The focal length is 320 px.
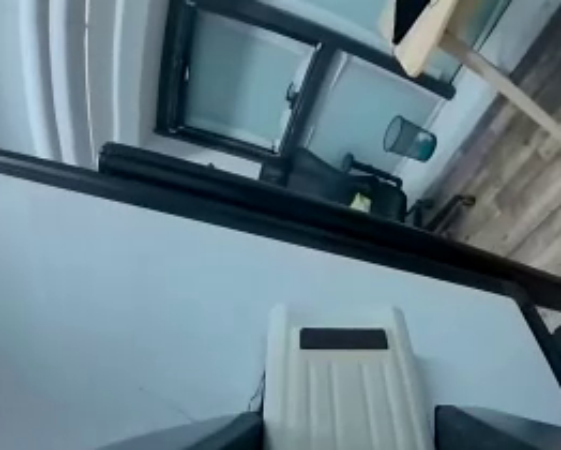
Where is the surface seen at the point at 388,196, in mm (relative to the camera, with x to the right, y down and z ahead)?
(511, -146, 1486)

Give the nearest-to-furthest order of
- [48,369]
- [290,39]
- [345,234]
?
[48,369] < [345,234] < [290,39]

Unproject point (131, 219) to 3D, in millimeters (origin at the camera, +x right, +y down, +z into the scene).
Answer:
(-84, -4, 180)

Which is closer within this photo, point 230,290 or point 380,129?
point 230,290

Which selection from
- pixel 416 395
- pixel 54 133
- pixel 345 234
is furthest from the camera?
pixel 54 133

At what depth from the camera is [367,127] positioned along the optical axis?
2120 mm

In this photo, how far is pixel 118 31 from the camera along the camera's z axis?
153.4 centimetres

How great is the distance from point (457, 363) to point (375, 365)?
0.194 feet

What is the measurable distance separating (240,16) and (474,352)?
2069mm

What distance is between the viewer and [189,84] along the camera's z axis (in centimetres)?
207.0

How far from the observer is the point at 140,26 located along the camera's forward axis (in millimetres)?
1529

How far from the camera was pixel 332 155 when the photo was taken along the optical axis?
7.555 ft

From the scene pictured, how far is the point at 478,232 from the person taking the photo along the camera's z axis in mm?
1389

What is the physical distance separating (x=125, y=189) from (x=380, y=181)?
1.604 metres

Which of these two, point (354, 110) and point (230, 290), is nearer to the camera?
point (230, 290)

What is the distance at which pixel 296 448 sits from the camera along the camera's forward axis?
78 mm

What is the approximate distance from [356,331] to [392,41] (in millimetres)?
1202

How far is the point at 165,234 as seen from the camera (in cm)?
18.0

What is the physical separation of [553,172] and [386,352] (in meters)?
1.411

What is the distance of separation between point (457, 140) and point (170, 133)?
1874mm

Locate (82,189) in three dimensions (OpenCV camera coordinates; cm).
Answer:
(-11.9, -2.3, 18.6)

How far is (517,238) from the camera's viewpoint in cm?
113.7

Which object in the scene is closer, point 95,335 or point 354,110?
point 95,335
